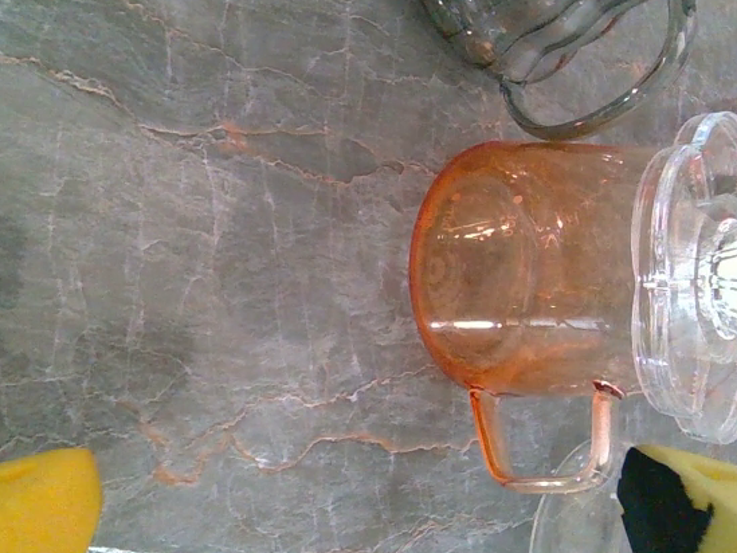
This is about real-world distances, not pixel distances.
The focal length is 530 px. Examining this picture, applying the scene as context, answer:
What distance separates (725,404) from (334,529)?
0.132 metres

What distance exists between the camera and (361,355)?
0.193 meters

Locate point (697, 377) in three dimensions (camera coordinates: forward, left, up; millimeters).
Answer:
(144, -89, -27)

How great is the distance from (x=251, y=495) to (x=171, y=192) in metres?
0.097

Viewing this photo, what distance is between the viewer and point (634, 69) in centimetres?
31.7

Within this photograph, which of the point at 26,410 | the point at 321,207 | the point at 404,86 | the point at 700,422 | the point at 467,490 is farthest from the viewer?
the point at 467,490

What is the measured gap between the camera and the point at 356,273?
0.626ft

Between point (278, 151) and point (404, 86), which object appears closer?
point (278, 151)

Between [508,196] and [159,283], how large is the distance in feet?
0.369

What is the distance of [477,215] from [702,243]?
0.066 meters

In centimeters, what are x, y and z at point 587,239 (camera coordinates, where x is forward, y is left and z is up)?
(15.3, -6.3, 1.1)

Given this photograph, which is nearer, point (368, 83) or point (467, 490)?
point (368, 83)

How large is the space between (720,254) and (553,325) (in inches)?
1.91

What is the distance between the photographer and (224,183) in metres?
0.159

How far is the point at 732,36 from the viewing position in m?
0.413

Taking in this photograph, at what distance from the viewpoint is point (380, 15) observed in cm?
19.6

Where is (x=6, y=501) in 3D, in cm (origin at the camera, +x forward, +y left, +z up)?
(7.1, 5.0, -3.1)

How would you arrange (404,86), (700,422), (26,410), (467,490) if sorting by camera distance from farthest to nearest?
(467,490), (404,86), (700,422), (26,410)

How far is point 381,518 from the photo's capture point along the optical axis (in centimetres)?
20.0

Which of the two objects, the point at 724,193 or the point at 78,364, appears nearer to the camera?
the point at 78,364

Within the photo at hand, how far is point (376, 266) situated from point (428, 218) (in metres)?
0.026

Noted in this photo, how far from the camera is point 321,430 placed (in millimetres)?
182

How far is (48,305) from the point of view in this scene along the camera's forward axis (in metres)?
0.130
